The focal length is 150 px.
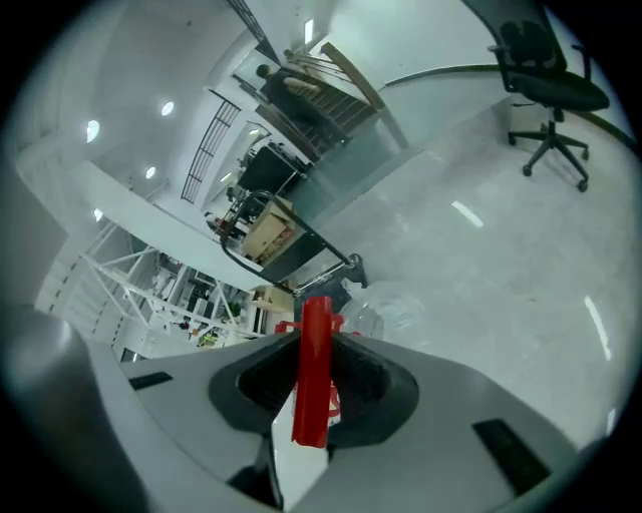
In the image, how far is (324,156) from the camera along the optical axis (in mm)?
2182

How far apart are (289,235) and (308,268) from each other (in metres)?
0.38

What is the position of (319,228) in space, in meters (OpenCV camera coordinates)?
(0.018, -0.252, 1.189)

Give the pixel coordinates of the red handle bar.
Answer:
(313, 396)

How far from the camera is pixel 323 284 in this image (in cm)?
100.7

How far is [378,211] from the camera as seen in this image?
3.490ft

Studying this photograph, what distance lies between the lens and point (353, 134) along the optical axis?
179.9 centimetres

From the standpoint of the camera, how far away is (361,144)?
1417 millimetres

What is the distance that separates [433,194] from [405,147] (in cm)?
40.2

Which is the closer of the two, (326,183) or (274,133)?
(326,183)

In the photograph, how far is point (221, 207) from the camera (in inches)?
285.42

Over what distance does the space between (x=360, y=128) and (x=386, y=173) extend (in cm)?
159.5

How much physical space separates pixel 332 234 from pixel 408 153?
2.706 ft

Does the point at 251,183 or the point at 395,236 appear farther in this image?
the point at 251,183

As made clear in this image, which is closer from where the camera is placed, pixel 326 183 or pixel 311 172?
pixel 326 183

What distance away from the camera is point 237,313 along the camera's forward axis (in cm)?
158.9

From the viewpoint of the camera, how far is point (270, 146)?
1.84 metres

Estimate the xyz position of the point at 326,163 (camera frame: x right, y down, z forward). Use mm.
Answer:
(130, -1358, 1911)
